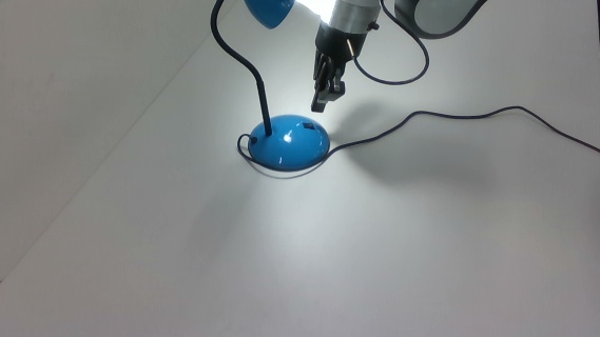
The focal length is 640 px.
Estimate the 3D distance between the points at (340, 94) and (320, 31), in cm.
10.2
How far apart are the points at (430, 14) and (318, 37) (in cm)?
21.1
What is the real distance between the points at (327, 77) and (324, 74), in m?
0.012
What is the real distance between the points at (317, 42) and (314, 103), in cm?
12.5
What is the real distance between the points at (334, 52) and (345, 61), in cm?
2.4
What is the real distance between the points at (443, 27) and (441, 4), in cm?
3.4
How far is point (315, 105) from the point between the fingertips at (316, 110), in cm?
1.9
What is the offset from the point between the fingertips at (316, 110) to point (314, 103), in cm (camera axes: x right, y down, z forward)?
-0.5, -1.1, -1.8
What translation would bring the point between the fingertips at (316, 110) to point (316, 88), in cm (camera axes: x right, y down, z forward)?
-0.3, -3.5, -3.2
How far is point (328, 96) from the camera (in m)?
1.005
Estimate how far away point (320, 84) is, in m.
1.033
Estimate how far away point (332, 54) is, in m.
0.975
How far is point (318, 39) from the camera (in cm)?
98.5
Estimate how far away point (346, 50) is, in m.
0.968
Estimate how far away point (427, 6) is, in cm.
81.5
